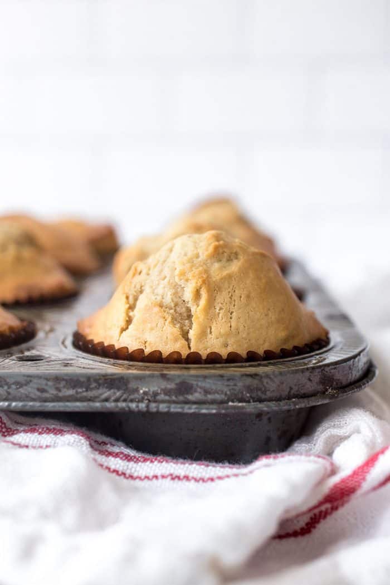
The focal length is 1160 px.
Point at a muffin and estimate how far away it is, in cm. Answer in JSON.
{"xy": [204, 305], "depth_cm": 32.3}
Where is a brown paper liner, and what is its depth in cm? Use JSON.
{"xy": [192, 355], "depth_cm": 31.5}
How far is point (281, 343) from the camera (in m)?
0.324
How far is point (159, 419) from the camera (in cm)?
31.0
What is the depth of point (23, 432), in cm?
31.2
